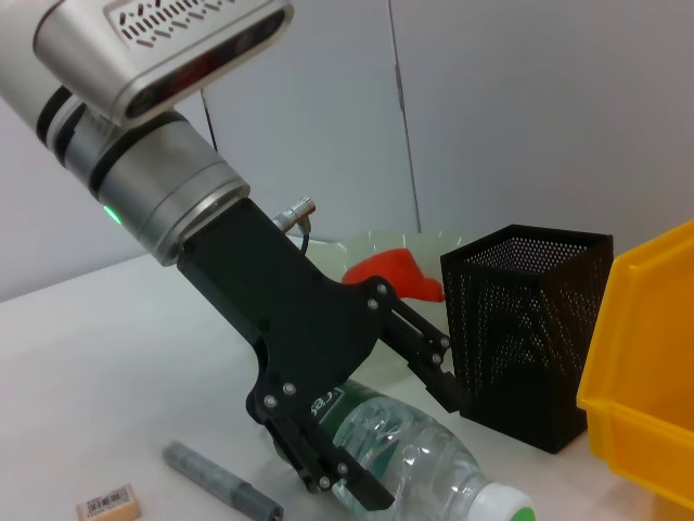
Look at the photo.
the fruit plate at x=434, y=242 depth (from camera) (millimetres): 620
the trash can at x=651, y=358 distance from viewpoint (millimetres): 324
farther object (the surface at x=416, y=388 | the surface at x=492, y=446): surface at x=416, y=388
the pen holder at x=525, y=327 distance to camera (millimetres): 357
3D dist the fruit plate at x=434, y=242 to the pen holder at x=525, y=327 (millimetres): 268
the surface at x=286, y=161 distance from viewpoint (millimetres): 868
